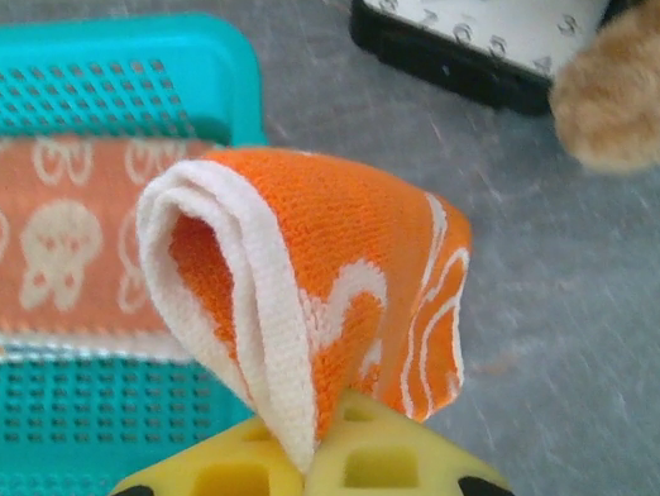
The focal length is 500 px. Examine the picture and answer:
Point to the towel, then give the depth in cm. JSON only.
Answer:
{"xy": [339, 268], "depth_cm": 8.0}

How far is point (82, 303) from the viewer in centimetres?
27.2

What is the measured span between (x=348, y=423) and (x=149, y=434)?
10.64 inches

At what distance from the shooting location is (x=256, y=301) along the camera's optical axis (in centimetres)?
6.9

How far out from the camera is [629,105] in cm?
23.8

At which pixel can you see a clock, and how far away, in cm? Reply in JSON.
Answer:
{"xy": [472, 9], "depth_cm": 30.1}

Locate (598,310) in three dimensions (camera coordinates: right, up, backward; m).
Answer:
(0.161, -0.037, -0.308)

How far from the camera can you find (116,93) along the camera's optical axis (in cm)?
25.5

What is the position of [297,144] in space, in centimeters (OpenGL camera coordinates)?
(-2.1, 6.8, -32.5)

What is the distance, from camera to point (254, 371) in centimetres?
7.0

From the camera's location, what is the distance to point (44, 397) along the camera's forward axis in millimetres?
303

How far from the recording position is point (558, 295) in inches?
12.17

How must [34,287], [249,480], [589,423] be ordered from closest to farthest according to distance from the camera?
[249,480] → [34,287] → [589,423]

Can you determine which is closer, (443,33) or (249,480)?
(249,480)

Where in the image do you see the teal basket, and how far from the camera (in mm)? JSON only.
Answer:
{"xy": [191, 44], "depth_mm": 223}

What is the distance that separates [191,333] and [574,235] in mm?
292

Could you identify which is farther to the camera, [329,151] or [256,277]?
[329,151]

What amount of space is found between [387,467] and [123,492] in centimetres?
3.5

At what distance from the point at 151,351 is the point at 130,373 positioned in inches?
1.82

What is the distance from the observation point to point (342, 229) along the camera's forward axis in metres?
0.083
